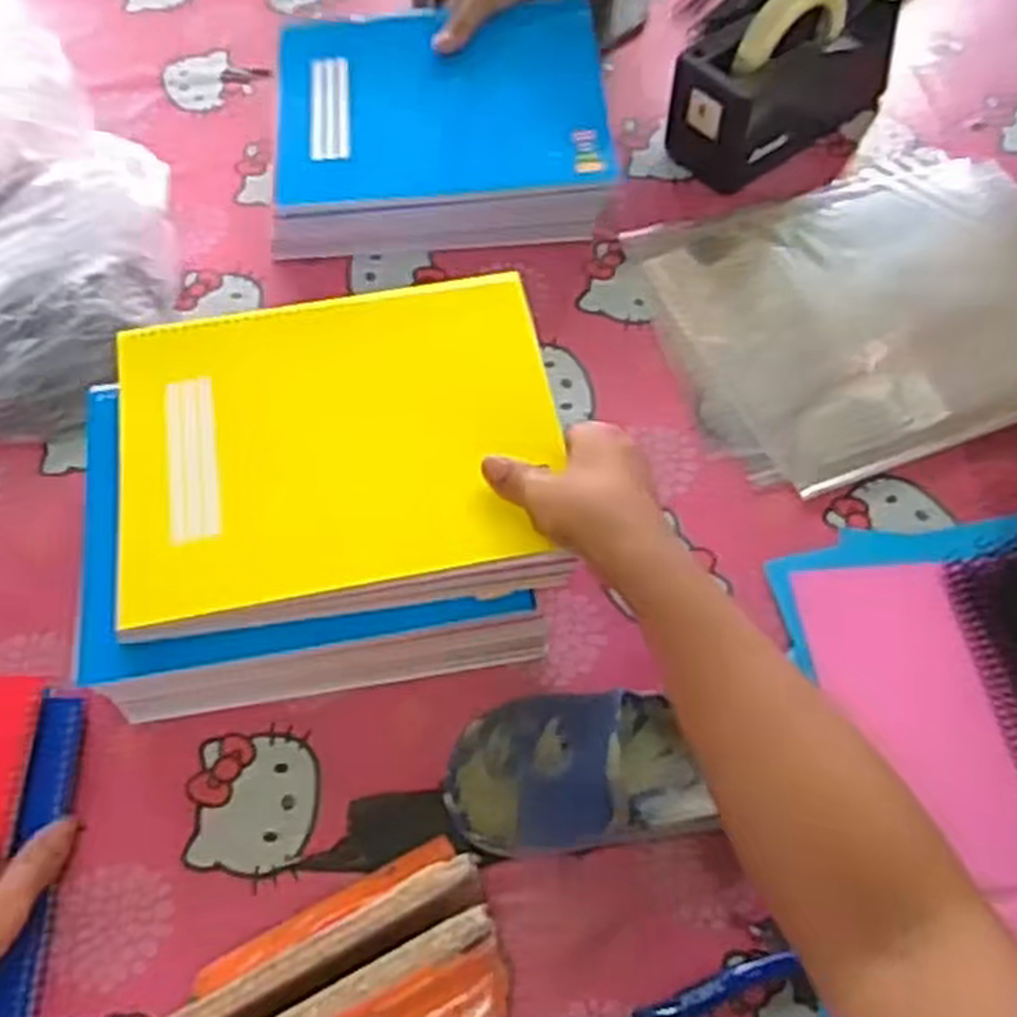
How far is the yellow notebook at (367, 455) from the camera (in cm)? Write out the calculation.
Edges: (117, 490), (563, 429)
Real size ~ 26.3 cm
Apparent size = sqrt((563 - 117)**2 + (490 - 429)**2) = 450 px
Focal length ~ 980 px
Distance = focal length * real size / apparent size = 980 * 26.3 / 450 = 57.3 cm
